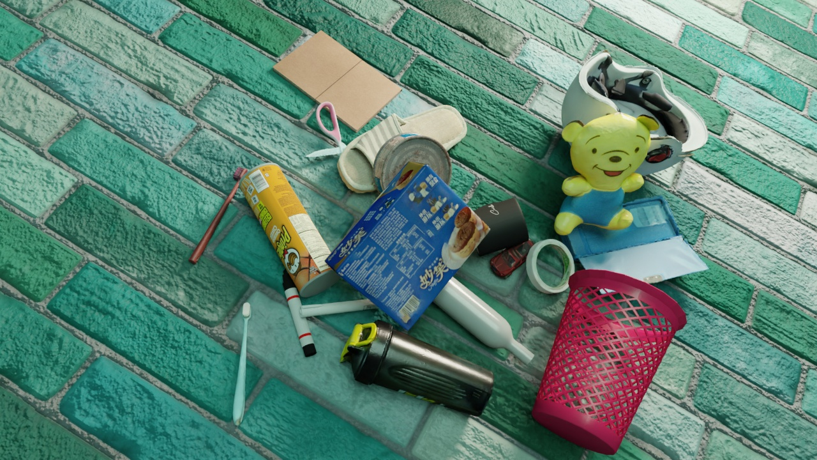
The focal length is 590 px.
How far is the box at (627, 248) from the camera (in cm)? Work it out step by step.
Edge pixels: (574, 258), (671, 210)
Actual size across the line of sight ≈ 19.6 cm
Size in pixels = √((671 − 574)² + (258 − 210)²) = 108 px
Depth = focal length × actual size ÷ size in pixels = 590 × 19.6 ÷ 108 = 107.1 cm
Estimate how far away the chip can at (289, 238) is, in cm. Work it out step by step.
Edge pixels: (254, 167), (325, 290)
Actual size across the line of sight ≈ 22.7 cm
Size in pixels = √((325 − 254)² + (290 − 167)²) = 142 px
Depth = focal length × actual size ÷ size in pixels = 590 × 22.7 ÷ 142 = 94.3 cm
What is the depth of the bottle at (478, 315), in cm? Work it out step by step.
Edge pixels: (442, 289), (531, 361)
Actual size across the line of sight ≈ 18.3 cm
Size in pixels = √((531 − 442)² + (361 − 289)²) = 114 px
Depth = focal length × actual size ÷ size in pixels = 590 × 18.3 ÷ 114 = 94.7 cm
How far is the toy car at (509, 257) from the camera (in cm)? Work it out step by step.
Edge pixels: (492, 271), (533, 243)
Actual size across the line of sight ≈ 8.6 cm
Size in pixels = √((533 − 492)² + (271 − 243)²) = 50 px
Depth = focal length × actual size ÷ size in pixels = 590 × 8.6 ÷ 50 = 101.5 cm
